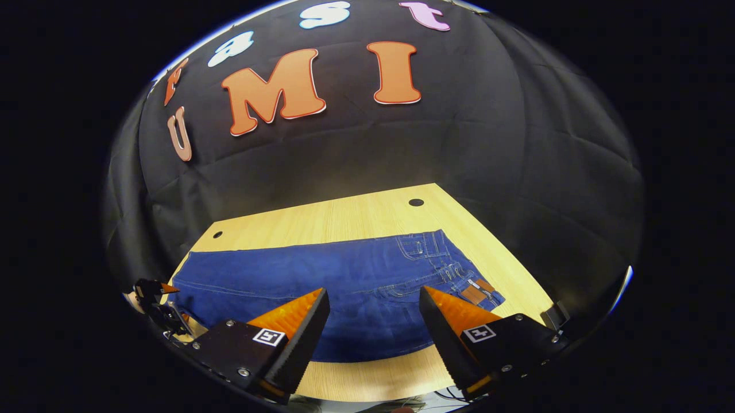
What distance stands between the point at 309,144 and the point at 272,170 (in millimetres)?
165

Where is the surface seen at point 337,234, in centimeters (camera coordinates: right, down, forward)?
(-8.3, 7.4, 49.2)

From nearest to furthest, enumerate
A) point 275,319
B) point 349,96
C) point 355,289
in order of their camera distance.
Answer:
point 275,319
point 355,289
point 349,96

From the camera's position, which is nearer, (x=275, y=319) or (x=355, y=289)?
(x=275, y=319)

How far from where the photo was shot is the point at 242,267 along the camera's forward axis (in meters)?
0.377

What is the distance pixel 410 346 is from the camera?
7.63 inches

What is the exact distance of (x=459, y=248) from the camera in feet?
1.250

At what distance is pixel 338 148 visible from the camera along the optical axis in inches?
22.39

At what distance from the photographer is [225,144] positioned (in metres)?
0.432

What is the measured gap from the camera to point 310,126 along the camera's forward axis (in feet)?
1.631

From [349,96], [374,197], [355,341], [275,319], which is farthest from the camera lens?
[374,197]

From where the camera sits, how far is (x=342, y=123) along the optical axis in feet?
1.698

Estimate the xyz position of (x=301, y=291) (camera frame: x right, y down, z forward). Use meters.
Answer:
(-0.130, 0.179, 0.310)

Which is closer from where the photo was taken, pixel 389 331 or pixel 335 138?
pixel 389 331

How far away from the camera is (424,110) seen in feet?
1.766

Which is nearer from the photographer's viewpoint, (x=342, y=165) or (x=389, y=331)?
(x=389, y=331)

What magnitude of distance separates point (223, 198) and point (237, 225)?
133 mm

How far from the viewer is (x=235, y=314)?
0.787 ft

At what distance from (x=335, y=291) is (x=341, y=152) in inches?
18.76

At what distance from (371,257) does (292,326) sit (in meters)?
0.315

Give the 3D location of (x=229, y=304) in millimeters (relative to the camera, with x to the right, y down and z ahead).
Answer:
(-301, 230, 261)

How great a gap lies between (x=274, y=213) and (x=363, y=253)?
433 mm

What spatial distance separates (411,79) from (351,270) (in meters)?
0.674
